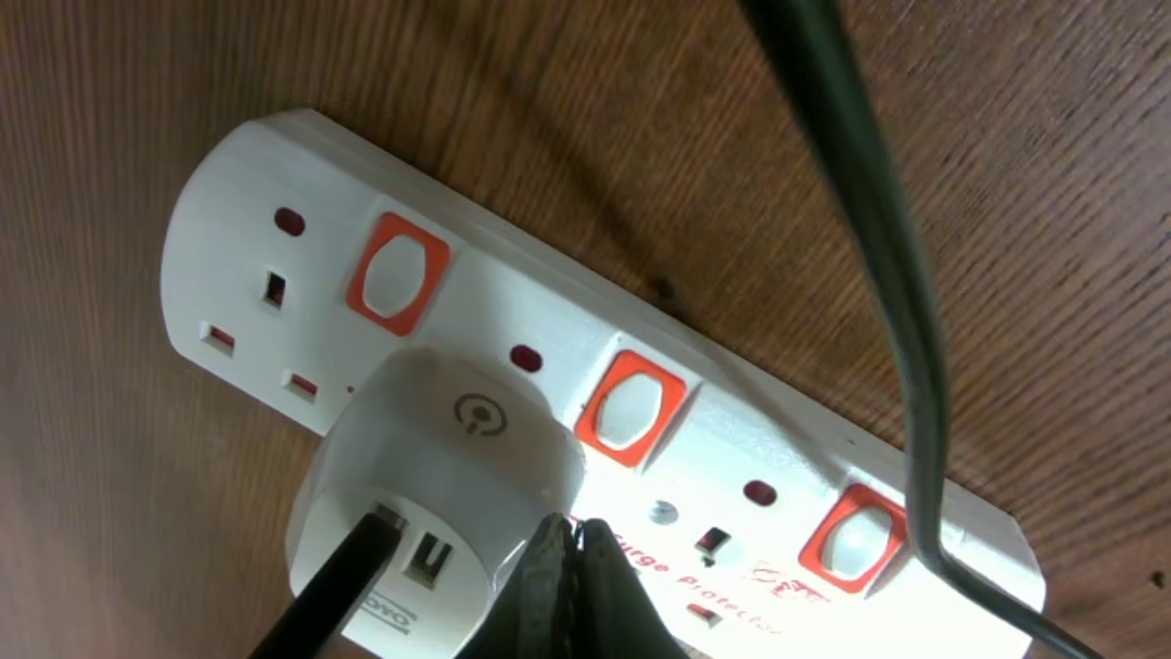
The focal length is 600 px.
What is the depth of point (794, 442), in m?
0.117
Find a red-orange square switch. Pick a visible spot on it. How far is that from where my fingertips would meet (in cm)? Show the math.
Where the fingertips would meet: pixel (579, 546), depth ≈ 9.5 cm
Red-orange square switch: pixel (405, 262), depth ≈ 11.8 cm
Forward = object depth - fingertip depth = 11.8 - 9.5 = 2.3 cm
Right of the fingertips ≈ -3.5 cm
Down from the fingertips ≈ -4.8 cm
Straight-line distance = sqrt(forward^2 + right^2 + down^2) = sqrt(2.3^2 + (-3.5)^2 + (-4.8)^2) = 6.4 cm
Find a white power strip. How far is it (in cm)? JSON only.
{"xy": [339, 264], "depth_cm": 11.9}
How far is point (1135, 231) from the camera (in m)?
0.104
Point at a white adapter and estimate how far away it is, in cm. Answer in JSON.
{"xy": [449, 451], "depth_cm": 9.6}
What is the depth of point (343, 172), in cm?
11.5
